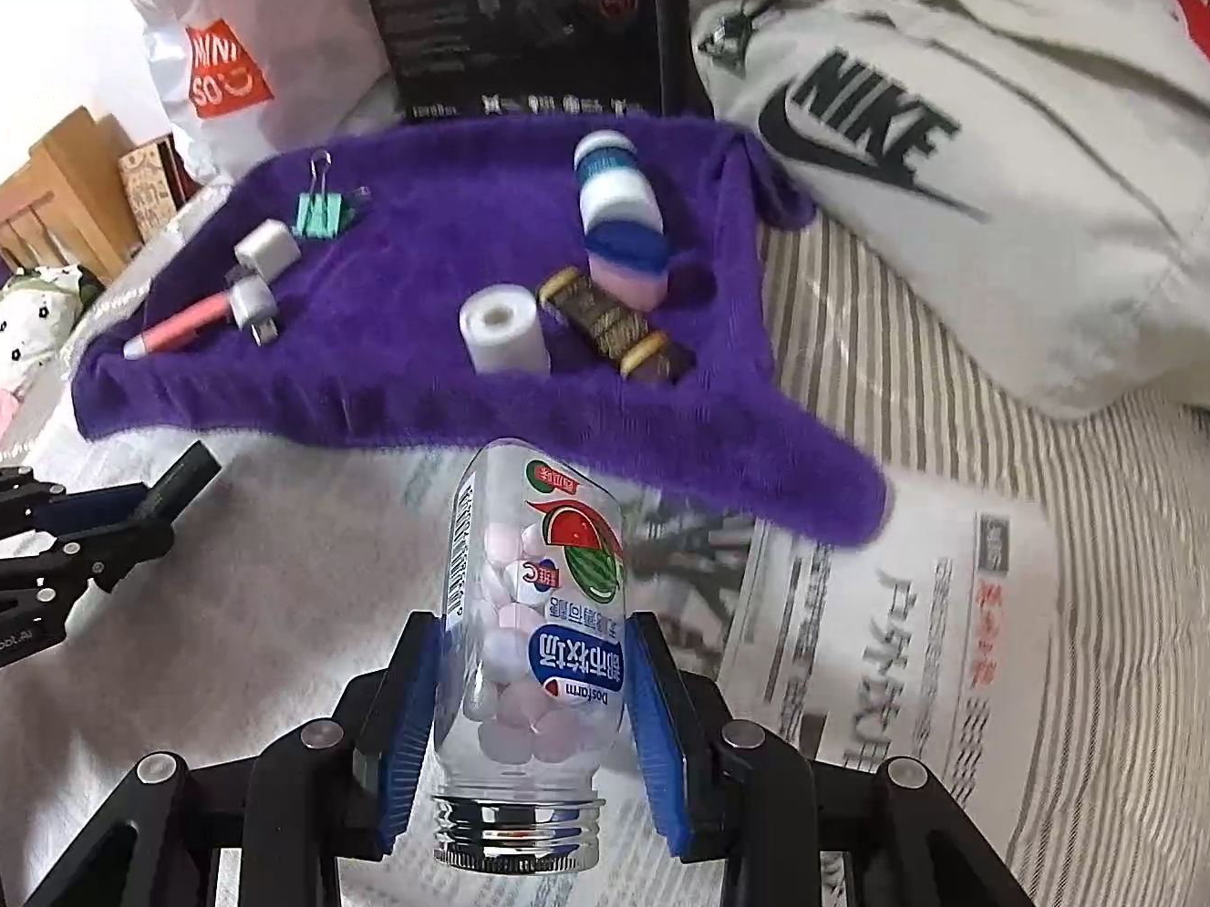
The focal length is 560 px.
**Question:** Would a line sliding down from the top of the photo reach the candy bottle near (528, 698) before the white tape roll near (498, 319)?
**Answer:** No

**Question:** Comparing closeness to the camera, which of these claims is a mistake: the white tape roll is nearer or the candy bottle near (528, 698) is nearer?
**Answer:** The white tape roll is nearer

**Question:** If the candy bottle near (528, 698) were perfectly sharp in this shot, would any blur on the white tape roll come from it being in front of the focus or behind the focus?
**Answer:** Behind the focus

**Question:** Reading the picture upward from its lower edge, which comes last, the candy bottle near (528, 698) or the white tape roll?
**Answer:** The white tape roll

